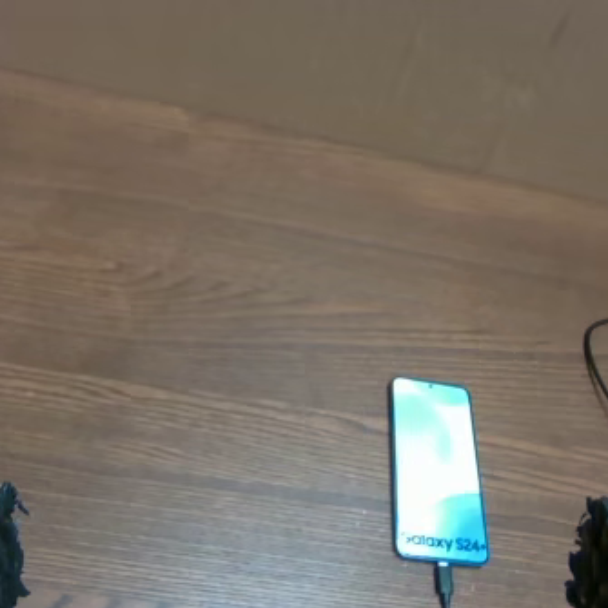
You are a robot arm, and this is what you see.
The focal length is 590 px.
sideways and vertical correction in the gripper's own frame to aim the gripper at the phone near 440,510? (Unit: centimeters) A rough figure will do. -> Shift 11 centimeters to the right and 26 centimeters down.
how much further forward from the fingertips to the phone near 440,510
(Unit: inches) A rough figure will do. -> Close to 11 inches.
